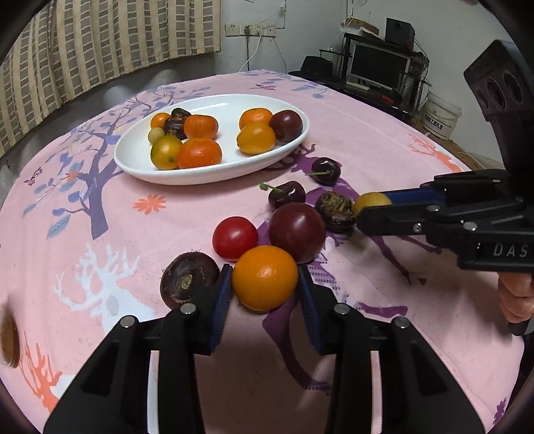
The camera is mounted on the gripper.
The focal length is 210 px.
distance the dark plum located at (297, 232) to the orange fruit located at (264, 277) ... 3.6 cm.
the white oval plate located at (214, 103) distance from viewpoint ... 31.6 cm.
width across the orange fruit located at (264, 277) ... 3.8 cm.
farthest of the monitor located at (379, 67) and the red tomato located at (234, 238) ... The monitor.
